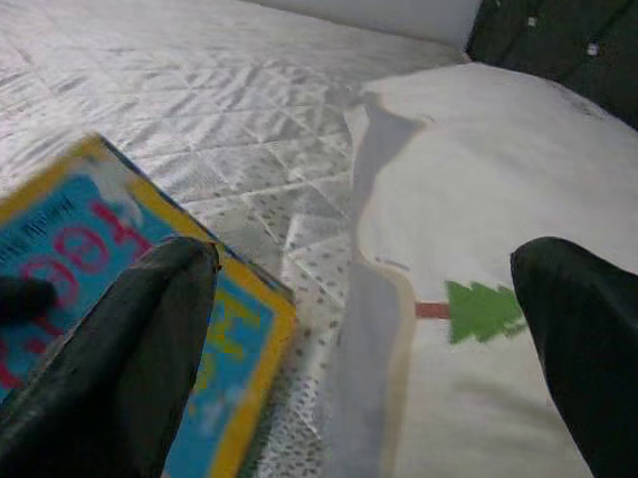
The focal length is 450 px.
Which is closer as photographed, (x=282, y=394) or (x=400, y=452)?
(x=400, y=452)

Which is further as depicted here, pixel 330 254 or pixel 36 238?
pixel 330 254

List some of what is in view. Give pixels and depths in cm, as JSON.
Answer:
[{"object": "small green tree", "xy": [483, 309], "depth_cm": 22.5}]

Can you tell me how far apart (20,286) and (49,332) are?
0.088ft

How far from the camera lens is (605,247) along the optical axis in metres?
0.241

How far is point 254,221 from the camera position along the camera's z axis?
1.552ft

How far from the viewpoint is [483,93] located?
41.9 cm

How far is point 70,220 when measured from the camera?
0.877ft

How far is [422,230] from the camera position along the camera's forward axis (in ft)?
0.937

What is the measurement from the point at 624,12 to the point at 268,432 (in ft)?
2.186

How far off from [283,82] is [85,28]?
39.1cm

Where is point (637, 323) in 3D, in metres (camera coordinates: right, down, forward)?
(0.046, 0.012, 0.065)

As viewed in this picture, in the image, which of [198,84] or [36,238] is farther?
[198,84]

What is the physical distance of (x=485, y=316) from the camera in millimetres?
222

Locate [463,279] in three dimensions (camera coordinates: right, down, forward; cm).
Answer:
(7.7, 2.2, 24.2)

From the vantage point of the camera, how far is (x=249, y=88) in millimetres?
754

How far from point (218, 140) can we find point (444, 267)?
0.419 metres

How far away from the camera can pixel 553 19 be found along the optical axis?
0.765 metres
